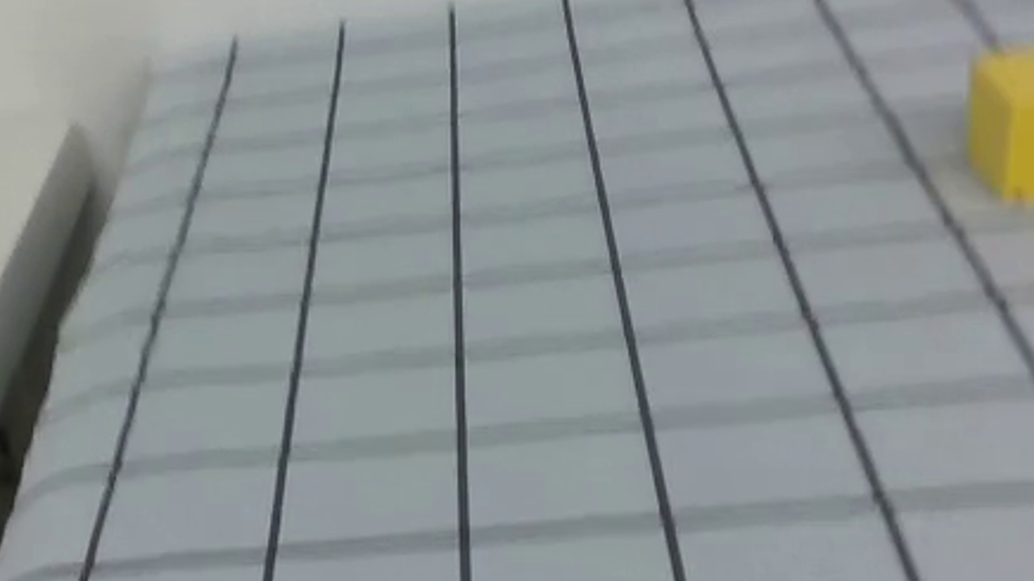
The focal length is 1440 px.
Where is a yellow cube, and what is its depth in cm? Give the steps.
Pixel: (1030, 122)
Edge pixels: (1020, 46), (1020, 202)
Size in the image = 202 - 46 = 156 px
Actual size ~ 5.1 cm
Depth = focal length * actual size / size in the image = 1440 * 5.1 / 156 = 47.1 cm
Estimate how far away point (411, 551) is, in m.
0.37
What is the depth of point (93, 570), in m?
0.38
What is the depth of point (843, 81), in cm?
56.7
